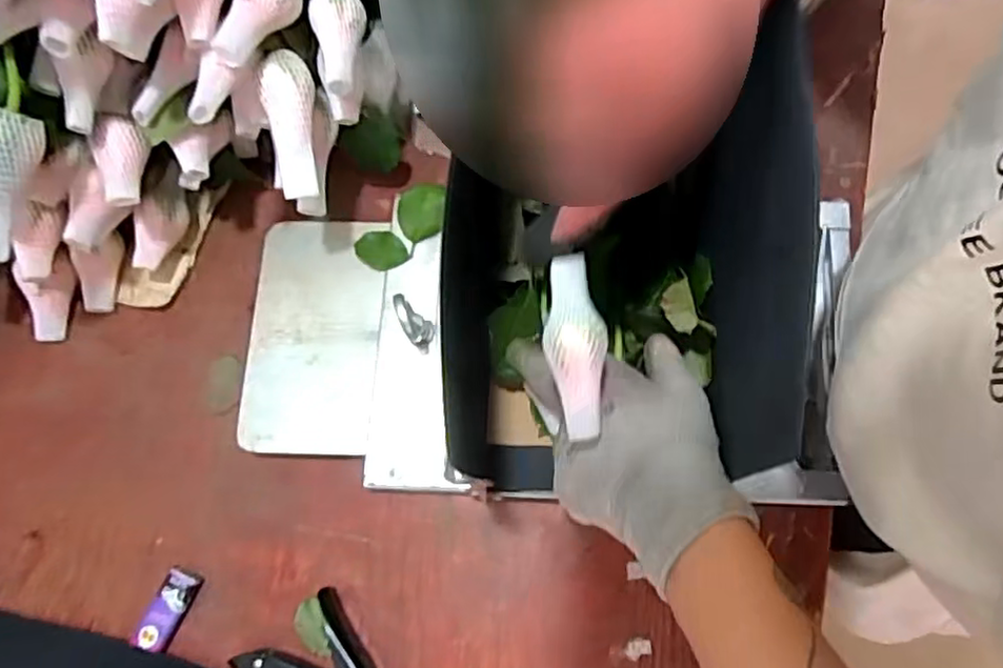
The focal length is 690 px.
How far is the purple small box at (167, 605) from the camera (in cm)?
46.8
